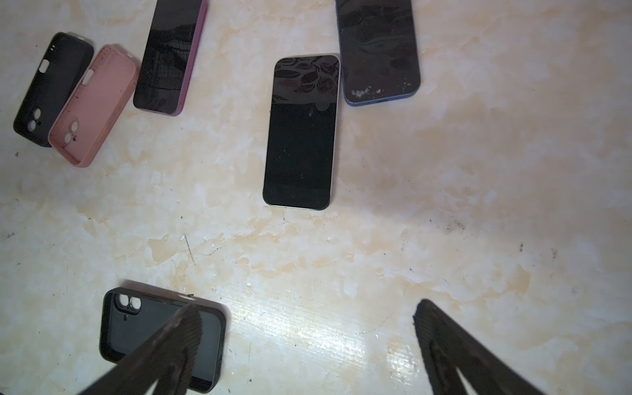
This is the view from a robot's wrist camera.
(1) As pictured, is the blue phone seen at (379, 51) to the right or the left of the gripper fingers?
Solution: right
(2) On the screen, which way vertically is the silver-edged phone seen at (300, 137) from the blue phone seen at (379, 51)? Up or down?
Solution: down
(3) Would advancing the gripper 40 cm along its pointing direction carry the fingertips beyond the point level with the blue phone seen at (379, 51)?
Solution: yes
